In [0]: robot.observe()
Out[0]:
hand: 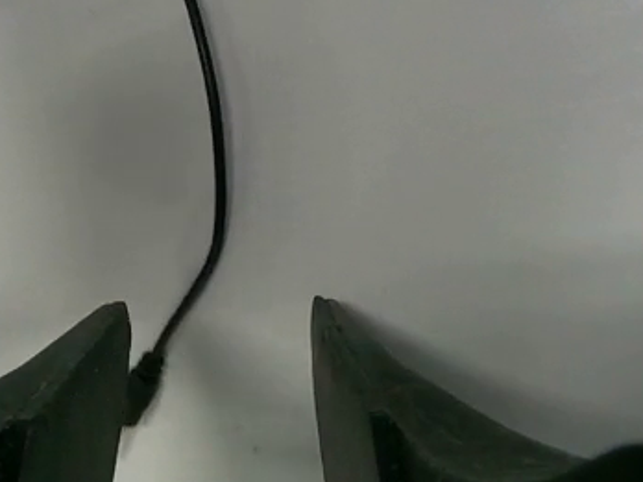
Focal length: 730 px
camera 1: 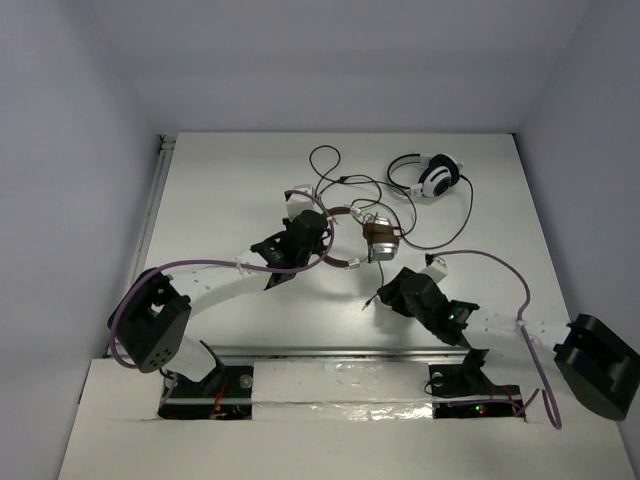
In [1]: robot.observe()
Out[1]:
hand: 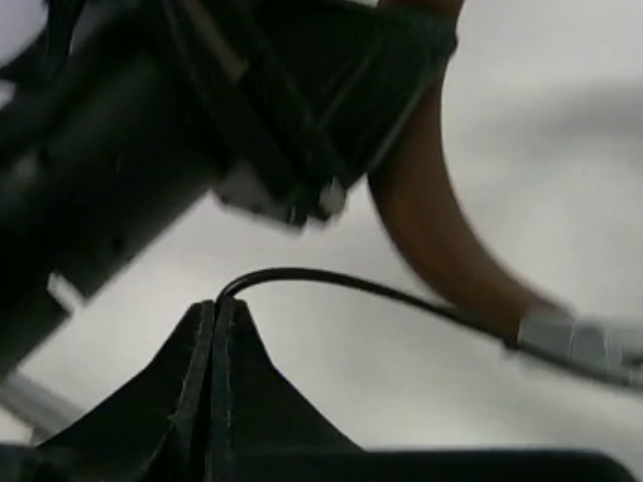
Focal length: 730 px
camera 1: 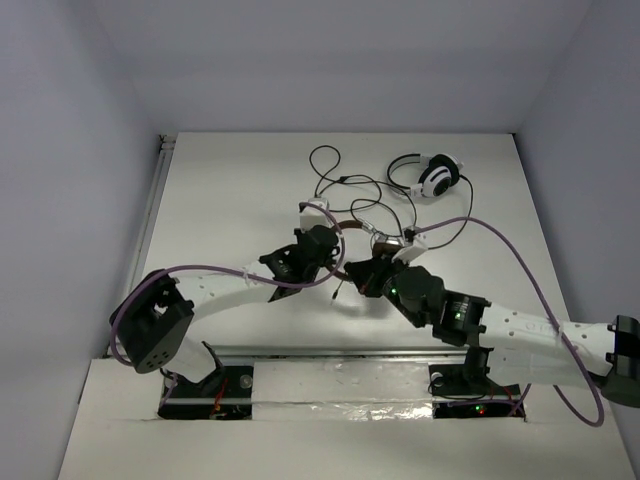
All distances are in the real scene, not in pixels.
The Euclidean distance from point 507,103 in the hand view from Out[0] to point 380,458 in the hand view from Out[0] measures 7cm.
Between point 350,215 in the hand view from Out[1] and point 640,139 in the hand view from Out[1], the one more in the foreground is point 640,139 in the hand view from Out[1].
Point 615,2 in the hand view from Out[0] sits 12cm from the camera.
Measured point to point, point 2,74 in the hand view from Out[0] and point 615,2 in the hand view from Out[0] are 15cm apart.
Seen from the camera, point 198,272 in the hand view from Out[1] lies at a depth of 47cm.
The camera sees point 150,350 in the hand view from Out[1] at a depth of 49cm.
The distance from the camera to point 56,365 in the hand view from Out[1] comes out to 56cm.
